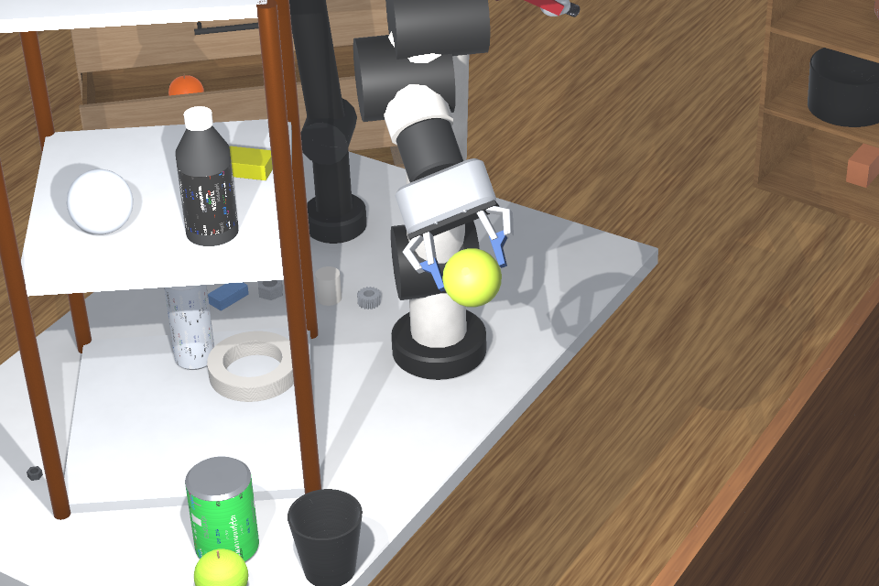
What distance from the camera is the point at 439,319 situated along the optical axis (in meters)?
2.369

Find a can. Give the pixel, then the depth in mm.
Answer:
(189, 325), 2361 mm

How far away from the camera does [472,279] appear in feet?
6.474

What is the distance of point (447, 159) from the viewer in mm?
2020

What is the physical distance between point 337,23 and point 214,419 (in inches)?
48.78

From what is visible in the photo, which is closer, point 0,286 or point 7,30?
point 7,30

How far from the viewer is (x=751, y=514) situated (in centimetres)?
204.3

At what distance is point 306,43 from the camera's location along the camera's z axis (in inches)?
97.88

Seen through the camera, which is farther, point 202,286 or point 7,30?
point 202,286

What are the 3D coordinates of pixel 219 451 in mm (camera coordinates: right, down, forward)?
(-268, 193, 2276)

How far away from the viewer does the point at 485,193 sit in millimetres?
2012

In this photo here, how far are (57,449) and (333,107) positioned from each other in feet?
2.151

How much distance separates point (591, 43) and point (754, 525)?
245.0 cm

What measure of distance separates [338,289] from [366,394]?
20.5cm

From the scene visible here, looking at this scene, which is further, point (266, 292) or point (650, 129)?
point (650, 129)

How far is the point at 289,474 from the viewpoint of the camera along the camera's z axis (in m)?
2.238

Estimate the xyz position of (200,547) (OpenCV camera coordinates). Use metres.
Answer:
(-0.271, 0.288, 2.123)

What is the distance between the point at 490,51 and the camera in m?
4.353
